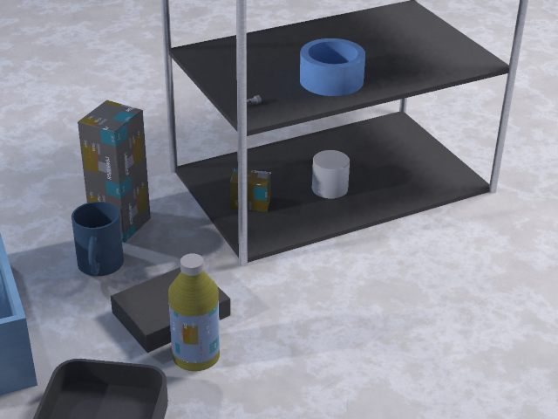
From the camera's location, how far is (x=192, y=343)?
133.6 centimetres

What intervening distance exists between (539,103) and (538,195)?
333 mm

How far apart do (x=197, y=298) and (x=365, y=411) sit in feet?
0.868

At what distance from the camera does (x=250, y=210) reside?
1.661 metres

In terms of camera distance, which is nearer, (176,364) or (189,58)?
(176,364)

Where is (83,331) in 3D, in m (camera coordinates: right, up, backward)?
(-0.279, -0.173, -1.428)

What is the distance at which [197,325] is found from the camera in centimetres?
131.8

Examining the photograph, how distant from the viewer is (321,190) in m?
1.688

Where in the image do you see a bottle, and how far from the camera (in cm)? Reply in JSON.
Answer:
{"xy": [193, 316], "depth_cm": 130.8}

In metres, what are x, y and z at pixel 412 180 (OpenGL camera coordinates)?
(0.233, 0.051, -1.743)

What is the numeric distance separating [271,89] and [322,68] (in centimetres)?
8.8

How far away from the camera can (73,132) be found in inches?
73.78

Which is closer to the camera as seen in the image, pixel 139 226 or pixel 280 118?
pixel 280 118

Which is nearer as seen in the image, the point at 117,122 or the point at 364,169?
the point at 117,122

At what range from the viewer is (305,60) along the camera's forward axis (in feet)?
4.933

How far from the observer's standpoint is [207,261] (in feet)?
5.126

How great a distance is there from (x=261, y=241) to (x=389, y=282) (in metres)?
0.216

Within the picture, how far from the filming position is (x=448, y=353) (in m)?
1.401
